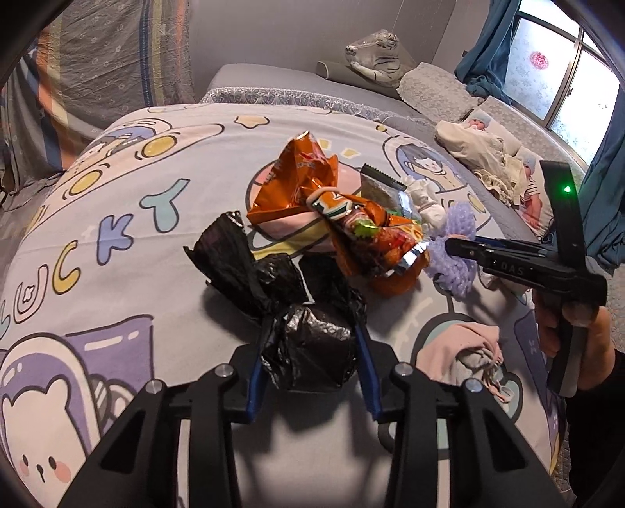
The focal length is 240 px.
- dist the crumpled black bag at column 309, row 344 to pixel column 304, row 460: 73 mm.
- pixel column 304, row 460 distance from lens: 99 mm.
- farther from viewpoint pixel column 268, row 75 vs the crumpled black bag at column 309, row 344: Pixel column 268, row 75.
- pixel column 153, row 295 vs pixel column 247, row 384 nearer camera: Pixel column 247, row 384.
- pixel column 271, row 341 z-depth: 101 mm.
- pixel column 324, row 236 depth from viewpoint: 203 mm.
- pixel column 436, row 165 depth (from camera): 381 mm.
